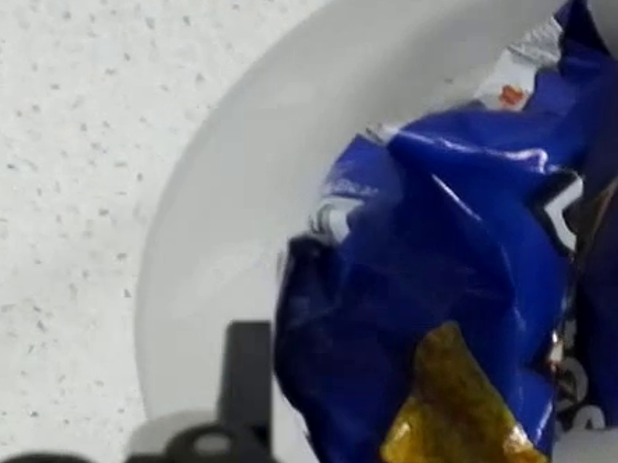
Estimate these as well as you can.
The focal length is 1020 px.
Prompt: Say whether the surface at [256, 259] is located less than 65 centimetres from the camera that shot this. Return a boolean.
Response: true

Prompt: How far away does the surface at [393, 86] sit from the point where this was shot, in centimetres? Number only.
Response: 27.7

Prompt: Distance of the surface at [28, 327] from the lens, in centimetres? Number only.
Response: 33.4

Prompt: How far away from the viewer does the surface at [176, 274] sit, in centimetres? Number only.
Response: 30.2

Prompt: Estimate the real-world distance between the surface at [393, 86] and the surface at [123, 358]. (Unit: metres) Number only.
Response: 0.130

